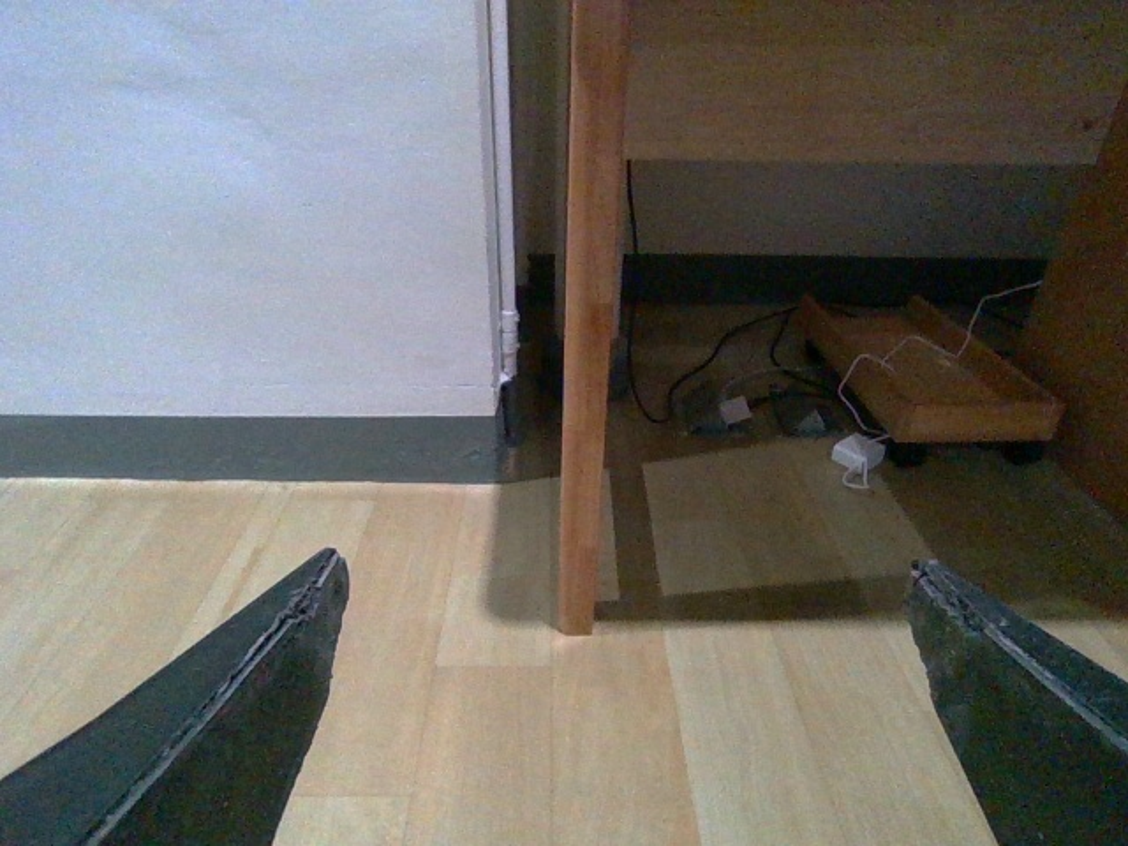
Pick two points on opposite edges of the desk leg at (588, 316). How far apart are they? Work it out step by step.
Actual size ≈ 3.9 cm
Edge pixels: (565, 316), (611, 317)
Size in pixels = √((611 - 565)² + (317 - 316)²) = 46 px
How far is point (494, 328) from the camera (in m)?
0.877
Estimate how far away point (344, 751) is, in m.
0.647
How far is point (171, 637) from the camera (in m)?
0.755
